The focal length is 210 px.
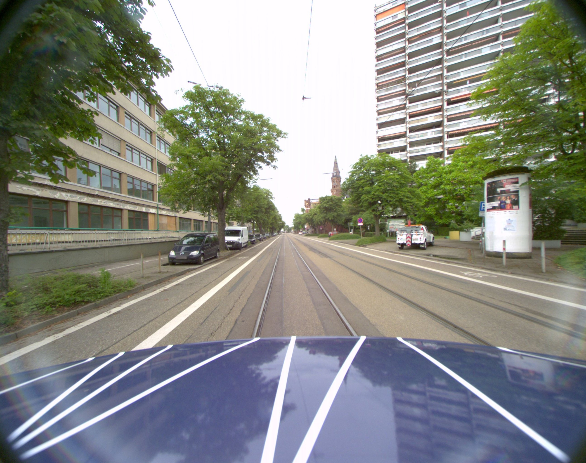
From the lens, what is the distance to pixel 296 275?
8083 mm

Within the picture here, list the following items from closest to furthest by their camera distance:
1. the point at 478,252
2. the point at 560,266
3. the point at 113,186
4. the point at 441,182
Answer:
the point at 560,266 → the point at 478,252 → the point at 113,186 → the point at 441,182

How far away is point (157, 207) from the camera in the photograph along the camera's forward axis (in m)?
29.7

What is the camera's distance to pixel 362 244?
858 inches

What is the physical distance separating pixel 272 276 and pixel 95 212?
2738cm

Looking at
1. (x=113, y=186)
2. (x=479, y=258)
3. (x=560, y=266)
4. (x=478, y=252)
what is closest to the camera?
(x=560, y=266)

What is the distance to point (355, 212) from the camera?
48.4 metres

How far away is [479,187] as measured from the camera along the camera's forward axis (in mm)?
13724

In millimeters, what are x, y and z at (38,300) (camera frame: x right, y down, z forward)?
(-5760, 1495, 4638)

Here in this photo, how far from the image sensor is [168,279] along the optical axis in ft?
26.3

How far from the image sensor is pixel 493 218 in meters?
9.86

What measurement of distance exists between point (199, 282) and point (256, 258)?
21.3ft

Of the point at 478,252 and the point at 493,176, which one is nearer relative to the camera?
the point at 493,176

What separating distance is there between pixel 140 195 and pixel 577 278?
129 feet

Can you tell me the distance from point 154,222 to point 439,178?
41782 millimetres

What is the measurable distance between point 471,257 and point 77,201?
30.2 meters

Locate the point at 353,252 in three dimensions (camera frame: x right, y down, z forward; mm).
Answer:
(4666, 1465, 16089)

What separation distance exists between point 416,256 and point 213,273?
11.9m

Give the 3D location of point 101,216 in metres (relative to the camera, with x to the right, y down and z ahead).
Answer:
(-19.63, -1.76, 21.01)

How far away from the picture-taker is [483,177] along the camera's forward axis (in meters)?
11.8

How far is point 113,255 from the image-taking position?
1123 centimetres

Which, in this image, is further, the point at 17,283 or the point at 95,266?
the point at 95,266

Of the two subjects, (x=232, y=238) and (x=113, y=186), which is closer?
(x=232, y=238)
